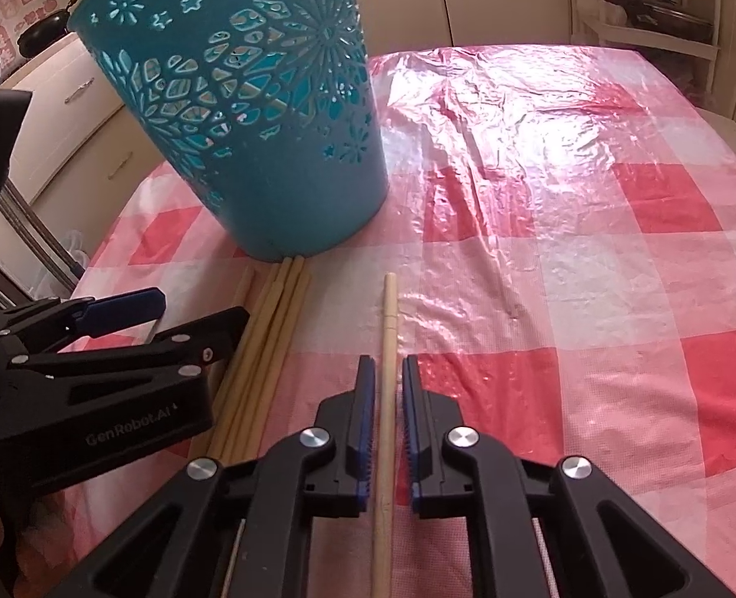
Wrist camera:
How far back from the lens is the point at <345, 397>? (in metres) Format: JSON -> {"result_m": 0.107}
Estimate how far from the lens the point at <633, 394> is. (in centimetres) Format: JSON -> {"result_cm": 9.9}
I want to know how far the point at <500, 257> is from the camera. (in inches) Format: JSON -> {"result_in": 5.9}
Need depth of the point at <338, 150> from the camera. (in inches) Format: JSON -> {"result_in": 5.7}
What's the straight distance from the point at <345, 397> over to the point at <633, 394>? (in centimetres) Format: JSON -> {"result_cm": 10.0}
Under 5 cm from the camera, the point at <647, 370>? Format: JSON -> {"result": false}
